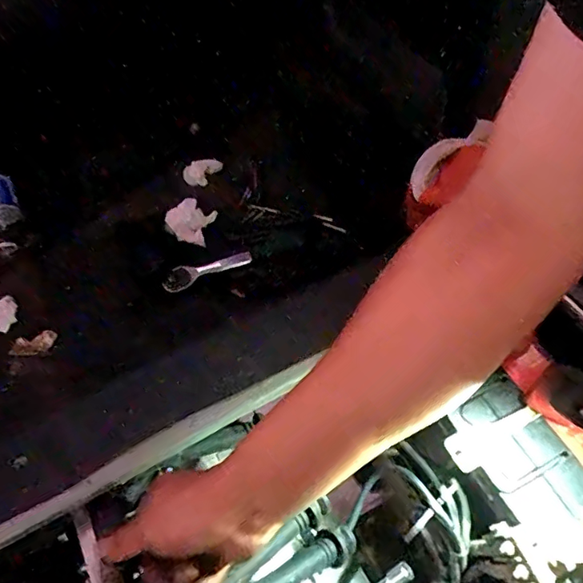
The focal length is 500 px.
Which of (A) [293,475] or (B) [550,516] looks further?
(B) [550,516]

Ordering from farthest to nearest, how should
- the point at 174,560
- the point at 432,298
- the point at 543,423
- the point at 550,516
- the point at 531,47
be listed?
the point at 543,423 > the point at 550,516 > the point at 174,560 > the point at 432,298 > the point at 531,47

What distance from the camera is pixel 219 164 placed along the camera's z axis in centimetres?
79.4

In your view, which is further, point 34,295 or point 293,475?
point 34,295

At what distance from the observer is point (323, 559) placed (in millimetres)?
446

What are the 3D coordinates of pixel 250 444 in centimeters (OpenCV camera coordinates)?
(-2.8, 10.3, 34.1)

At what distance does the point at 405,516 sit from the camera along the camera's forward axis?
683 millimetres

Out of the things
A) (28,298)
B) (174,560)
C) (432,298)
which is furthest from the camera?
(28,298)

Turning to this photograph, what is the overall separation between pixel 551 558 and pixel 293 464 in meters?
0.214

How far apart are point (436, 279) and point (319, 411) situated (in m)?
0.113

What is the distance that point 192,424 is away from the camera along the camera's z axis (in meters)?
0.435

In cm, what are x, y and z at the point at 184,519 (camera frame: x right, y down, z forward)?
(-7.3, 15.6, 34.3)

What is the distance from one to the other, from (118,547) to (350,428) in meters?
0.201

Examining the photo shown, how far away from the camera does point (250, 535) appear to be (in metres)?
0.344

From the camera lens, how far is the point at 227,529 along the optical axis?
1.110 feet

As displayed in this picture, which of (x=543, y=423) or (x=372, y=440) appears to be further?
(x=543, y=423)

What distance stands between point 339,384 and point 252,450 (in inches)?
2.90

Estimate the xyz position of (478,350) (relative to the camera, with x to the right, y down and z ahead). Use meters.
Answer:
(0.117, 0.037, 0.314)

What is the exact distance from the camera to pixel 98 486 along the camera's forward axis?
41.6 centimetres

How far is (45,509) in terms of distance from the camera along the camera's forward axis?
0.406 meters

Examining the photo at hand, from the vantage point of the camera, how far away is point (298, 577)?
42.1 cm

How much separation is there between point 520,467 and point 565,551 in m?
0.069

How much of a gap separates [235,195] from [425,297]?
49.1cm
